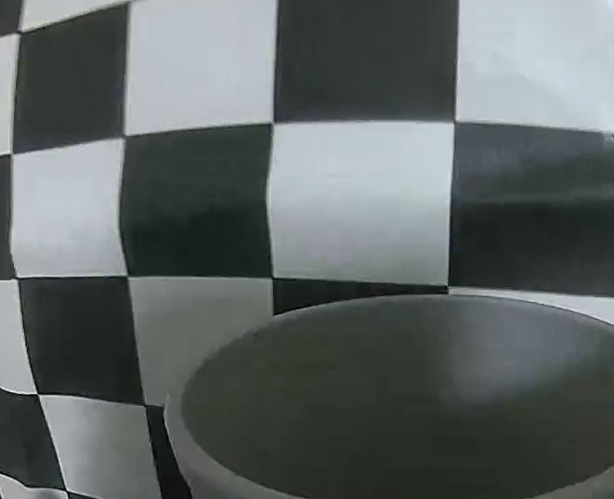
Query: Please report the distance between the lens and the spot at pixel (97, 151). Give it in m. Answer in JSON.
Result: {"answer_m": 0.159}
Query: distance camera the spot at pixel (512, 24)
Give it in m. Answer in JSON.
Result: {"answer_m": 0.121}
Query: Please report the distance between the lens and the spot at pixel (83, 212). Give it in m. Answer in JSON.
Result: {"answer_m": 0.163}
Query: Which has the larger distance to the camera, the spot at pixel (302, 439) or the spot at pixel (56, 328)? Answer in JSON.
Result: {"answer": "spot at pixel (56, 328)"}
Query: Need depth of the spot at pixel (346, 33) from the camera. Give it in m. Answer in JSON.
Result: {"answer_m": 0.133}
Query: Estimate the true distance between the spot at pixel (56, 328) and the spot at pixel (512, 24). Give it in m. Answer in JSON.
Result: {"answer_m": 0.157}
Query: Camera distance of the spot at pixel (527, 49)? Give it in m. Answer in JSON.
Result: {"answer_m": 0.121}
